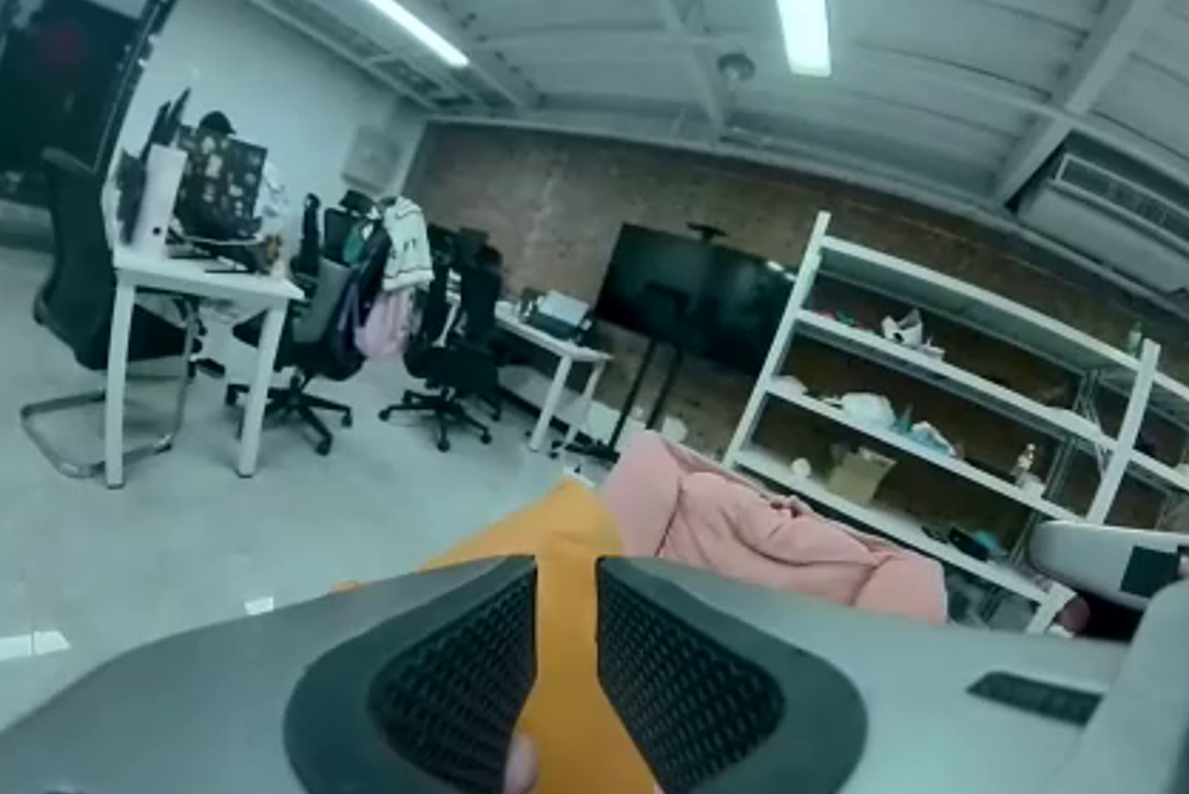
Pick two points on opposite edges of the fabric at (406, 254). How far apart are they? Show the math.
Actual size ≈ 38.0 cm
Endpoints: (405, 200), (408, 288)
Size in pixels = √((408 - 405)² + (288 - 200)²) = 88 px
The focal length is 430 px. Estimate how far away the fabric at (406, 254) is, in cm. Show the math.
Depth = focal length × actual size / size in pixels = 430 × 38.0 / 88 = 185.7 cm
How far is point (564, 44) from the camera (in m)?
2.927
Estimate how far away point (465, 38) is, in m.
3.074
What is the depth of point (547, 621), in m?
0.317
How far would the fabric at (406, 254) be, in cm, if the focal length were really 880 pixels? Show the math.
Depth = focal length × actual size / size in pixels = 880 × 38.0 / 88 = 380.0 cm
